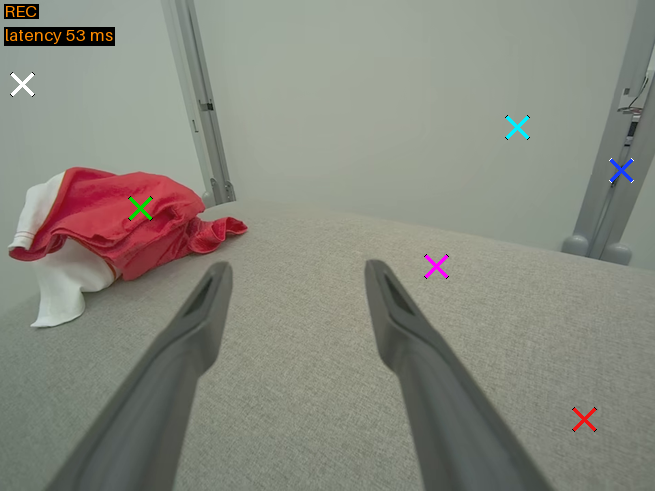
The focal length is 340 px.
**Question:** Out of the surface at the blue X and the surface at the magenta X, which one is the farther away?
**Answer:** The surface at the blue X.

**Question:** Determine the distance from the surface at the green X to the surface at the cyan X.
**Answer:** Straight line: 656 millimetres.

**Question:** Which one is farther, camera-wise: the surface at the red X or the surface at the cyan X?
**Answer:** Looks like the surface at the cyan X.

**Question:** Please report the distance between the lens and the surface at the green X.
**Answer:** Depth: 358 millimetres.

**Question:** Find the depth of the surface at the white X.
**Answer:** It's roughly 571 millimetres from the lens.

